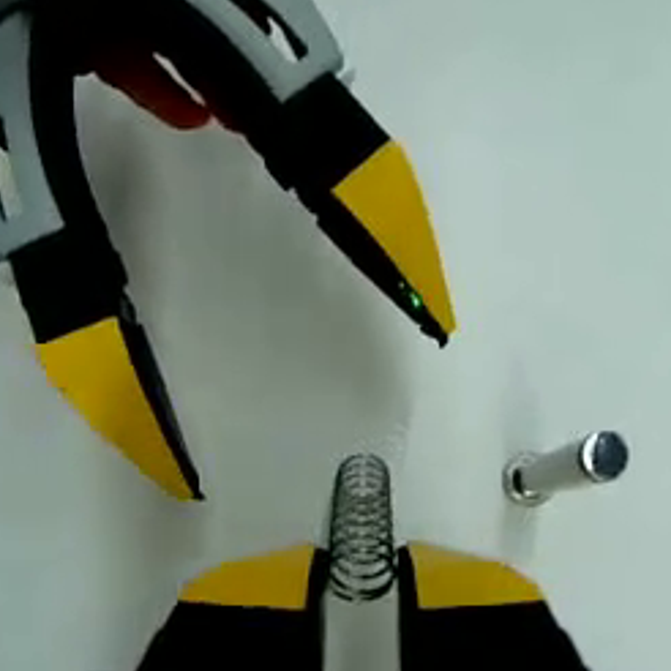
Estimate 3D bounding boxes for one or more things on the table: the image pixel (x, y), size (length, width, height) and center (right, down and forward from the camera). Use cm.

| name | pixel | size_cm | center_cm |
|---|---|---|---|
| silver metal cylinder | [595, 459] | [1.4, 1.3, 5.8] | [5.7, 3.8, 14.1] |

